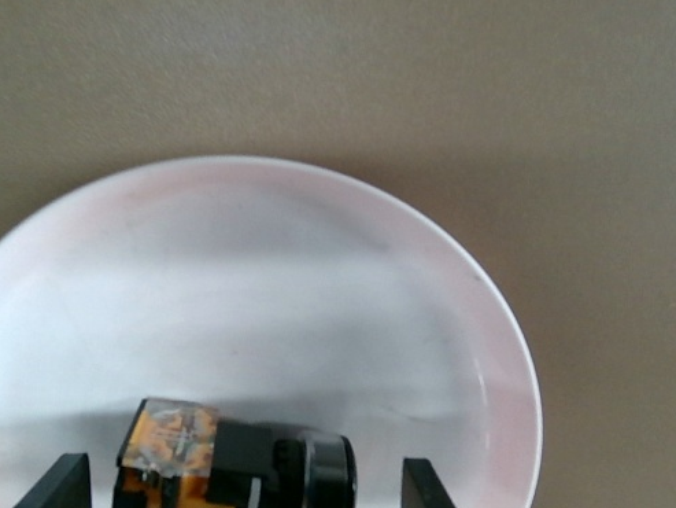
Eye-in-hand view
Operator: Are the gripper and the plate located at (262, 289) aligned to within 3 cm?
Robot: no
Operator: How far are the gripper fingertips from the component located at (210, 486), in cm? Number only.
Robot: 2.4
